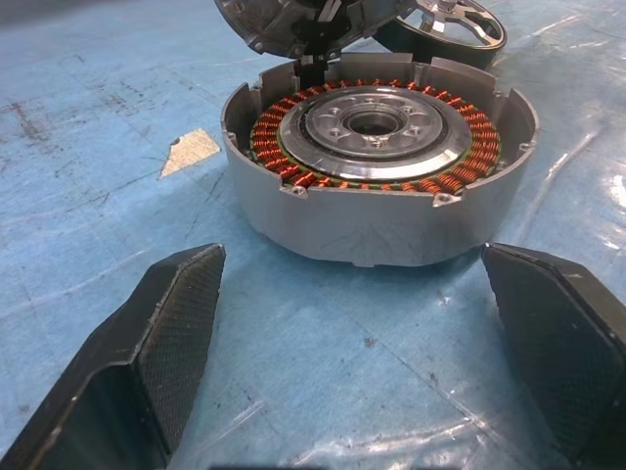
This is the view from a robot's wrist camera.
Operator: At what distance from the camera does the round grey metal lid seen at [292, 22] appear? Round it.
Robot: Close to 5 in.
Operator: At what distance from the camera does pixel [379, 318] appear? Round it.
Robot: Close to 4 in.
Operator: At what distance from the camera does pixel [214, 83] appear? Round it.
Robot: Close to 8 in.
Operator: At what distance from the camera does pixel [16, 398] appear? Round it.
Robot: Close to 4 in.
Operator: At what distance from the camera does pixel [380, 267] appear? Round it.
Robot: Close to 5 in.
Operator: At what distance from the camera does pixel [138, 264] appear? Round it.
Robot: Close to 5 in.
Operator: Which one's further back, pixel [473, 64] or pixel [603, 427]?
Robot: That's pixel [473, 64].
